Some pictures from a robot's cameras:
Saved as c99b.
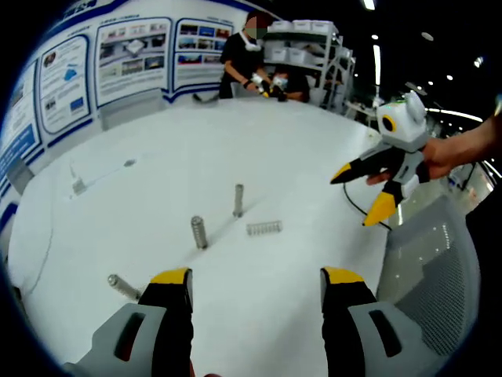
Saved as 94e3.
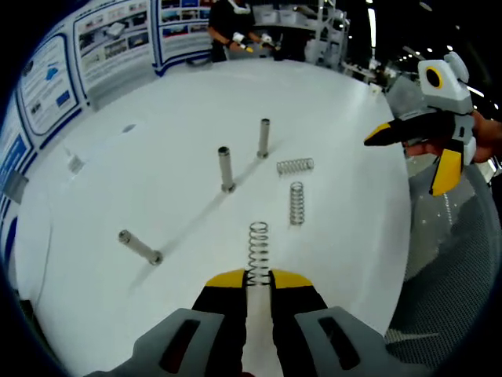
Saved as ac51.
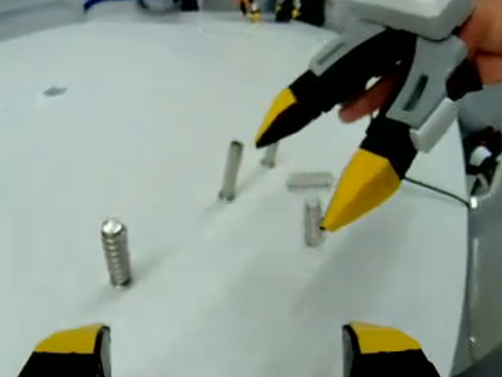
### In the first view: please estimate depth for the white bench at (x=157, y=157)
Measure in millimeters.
The depth is 391 mm.

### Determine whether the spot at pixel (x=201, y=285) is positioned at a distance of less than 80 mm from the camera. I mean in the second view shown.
No

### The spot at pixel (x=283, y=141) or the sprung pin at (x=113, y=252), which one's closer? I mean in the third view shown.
The sprung pin at (x=113, y=252), I think.

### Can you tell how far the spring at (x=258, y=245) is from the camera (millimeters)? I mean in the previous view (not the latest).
158 mm, roughly.

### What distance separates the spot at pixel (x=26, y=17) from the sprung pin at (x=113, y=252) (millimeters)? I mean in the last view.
Around 993 mm, point to point.

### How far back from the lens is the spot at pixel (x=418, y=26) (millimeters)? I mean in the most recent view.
Roughly 135 mm from the viewpoint.

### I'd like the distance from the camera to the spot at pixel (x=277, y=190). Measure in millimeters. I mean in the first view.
Approximately 334 mm.

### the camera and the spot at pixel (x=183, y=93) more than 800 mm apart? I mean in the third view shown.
No

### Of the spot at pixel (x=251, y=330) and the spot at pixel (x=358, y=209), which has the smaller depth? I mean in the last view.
It looks like the spot at pixel (x=358, y=209) is nearer.

